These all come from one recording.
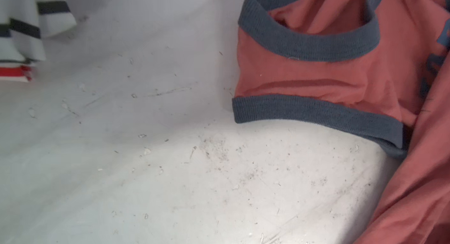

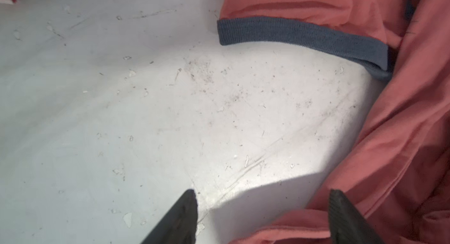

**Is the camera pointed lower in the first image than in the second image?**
no

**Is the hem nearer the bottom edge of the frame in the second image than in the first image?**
no

